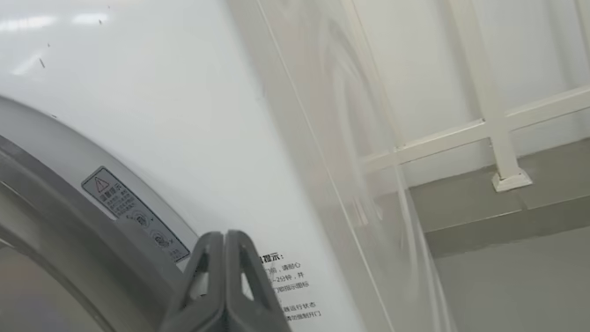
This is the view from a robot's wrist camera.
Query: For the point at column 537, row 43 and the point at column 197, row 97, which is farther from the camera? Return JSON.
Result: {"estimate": "point at column 537, row 43"}
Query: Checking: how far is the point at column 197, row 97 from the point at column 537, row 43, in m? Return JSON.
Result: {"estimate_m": 1.036}
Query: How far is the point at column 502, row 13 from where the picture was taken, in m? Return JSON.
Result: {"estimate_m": 1.046}
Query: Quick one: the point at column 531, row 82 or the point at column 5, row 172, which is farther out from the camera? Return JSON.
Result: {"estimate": "point at column 531, row 82"}
